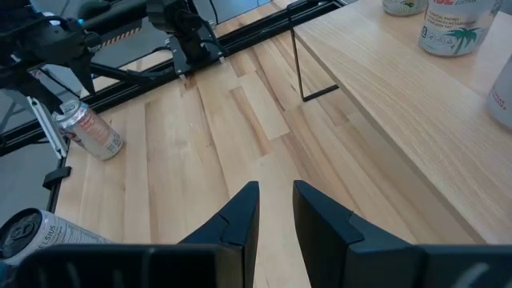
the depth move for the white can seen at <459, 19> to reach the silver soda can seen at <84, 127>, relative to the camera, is farther
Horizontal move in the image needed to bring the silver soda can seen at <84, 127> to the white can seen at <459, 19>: right.
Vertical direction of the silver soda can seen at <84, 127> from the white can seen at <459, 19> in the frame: down
